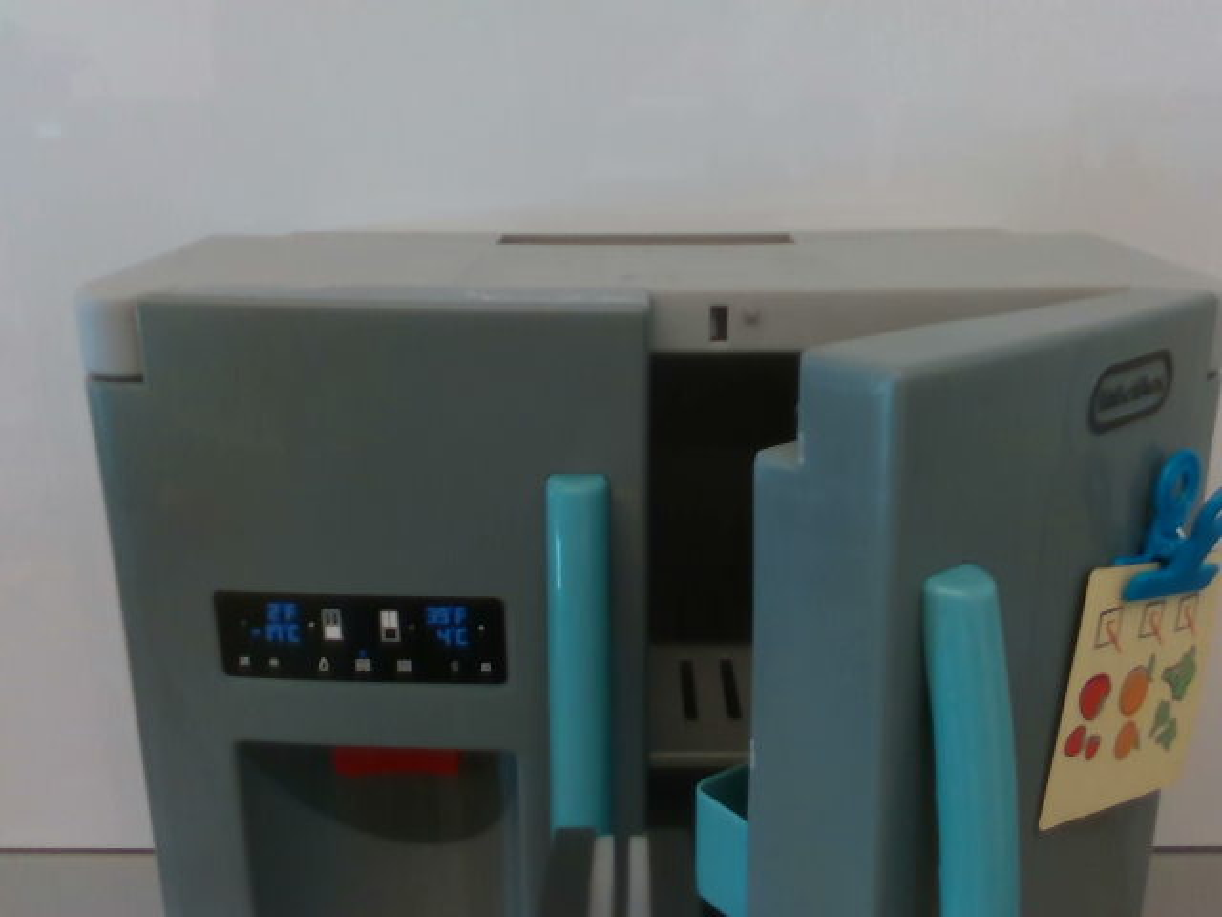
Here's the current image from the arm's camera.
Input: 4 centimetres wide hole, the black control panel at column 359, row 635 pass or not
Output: Yes
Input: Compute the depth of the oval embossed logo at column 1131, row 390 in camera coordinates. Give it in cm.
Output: About 31.4 centimetres
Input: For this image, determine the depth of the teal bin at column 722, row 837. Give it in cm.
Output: About 32.0 centimetres
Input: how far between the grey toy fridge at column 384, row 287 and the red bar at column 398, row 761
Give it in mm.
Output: About 159 millimetres
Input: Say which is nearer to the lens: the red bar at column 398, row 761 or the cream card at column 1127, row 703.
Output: The cream card
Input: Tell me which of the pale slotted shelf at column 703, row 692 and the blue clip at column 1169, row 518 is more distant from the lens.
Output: The pale slotted shelf
